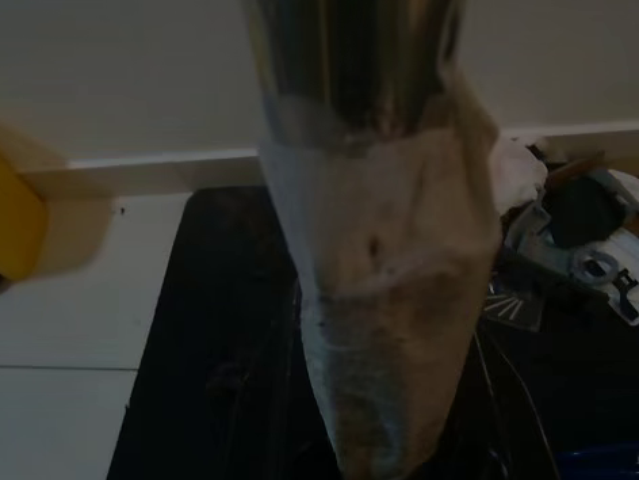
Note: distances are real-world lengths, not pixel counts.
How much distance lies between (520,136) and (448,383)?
34.24 inches

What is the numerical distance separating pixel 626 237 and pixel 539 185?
15.1 cm

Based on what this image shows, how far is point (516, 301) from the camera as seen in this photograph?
0.79 metres

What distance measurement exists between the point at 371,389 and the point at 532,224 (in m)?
0.83

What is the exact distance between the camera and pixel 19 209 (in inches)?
40.57

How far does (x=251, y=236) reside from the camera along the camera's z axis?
0.94 m

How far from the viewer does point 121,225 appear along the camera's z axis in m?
1.06

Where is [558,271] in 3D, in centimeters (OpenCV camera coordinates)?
(35.7, 4.8, 79.6)

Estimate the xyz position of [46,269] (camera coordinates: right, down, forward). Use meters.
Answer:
(-0.521, 0.055, 1.045)

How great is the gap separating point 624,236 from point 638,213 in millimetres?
55

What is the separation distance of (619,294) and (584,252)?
77 mm

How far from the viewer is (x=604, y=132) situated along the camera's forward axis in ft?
2.73

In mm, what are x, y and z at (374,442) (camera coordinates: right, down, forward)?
(6, 23, 62)

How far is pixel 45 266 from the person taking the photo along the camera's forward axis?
3.445ft

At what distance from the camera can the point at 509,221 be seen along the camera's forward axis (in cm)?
82.9

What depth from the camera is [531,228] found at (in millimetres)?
825

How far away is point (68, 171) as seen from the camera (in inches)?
41.13

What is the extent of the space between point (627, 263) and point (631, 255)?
0.01 metres
